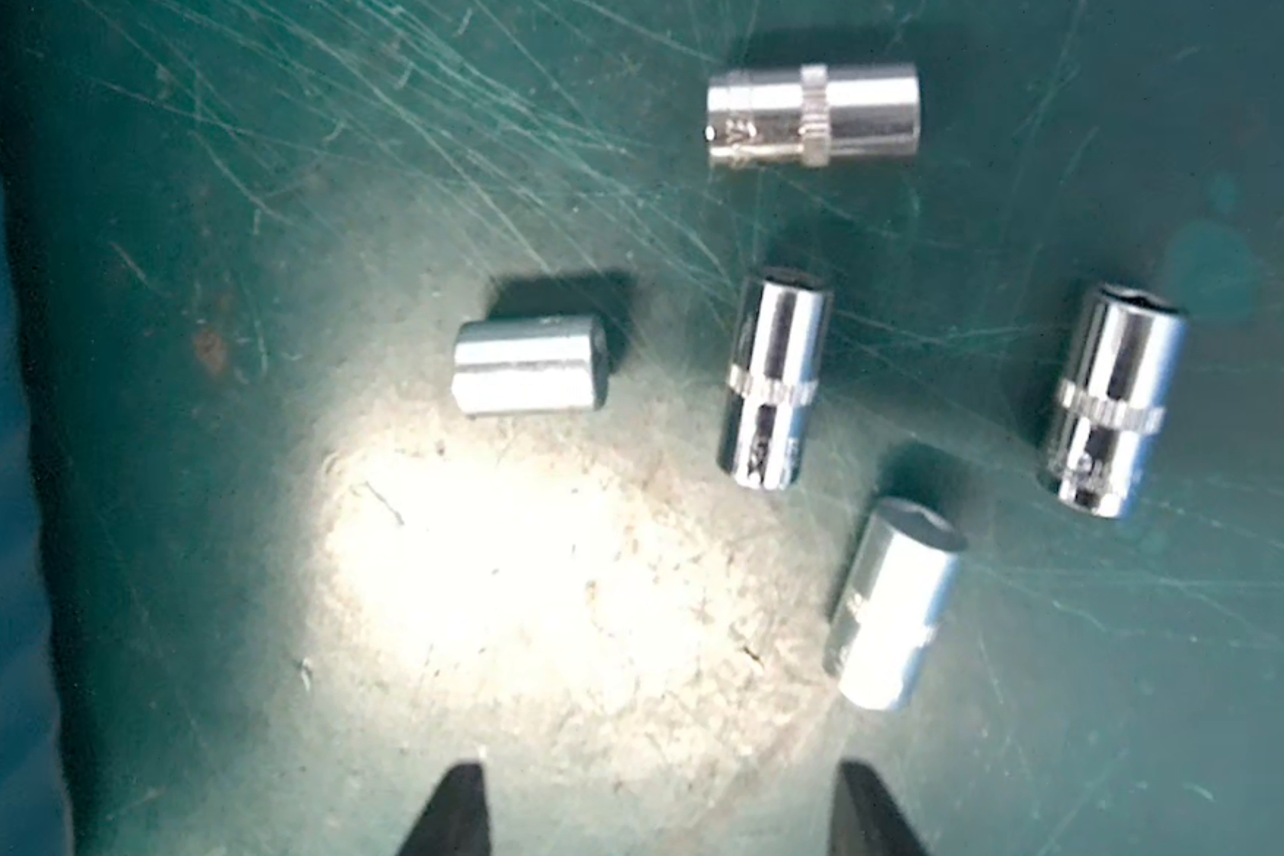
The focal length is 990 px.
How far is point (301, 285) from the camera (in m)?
0.146
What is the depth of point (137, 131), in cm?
14.5
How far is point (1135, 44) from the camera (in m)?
0.125
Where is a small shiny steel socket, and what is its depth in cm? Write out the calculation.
Pixel: (1129, 334)
Opposite edges: (1078, 510), (1143, 294)
Size in the image = √((1143 − 1078)² + (510 − 294)²) = 226 px
Physical size ≈ 2.7 cm
Depth = focal length × physical size ÷ size in the image = 990 × 2.7 ÷ 226 = 11.8 cm
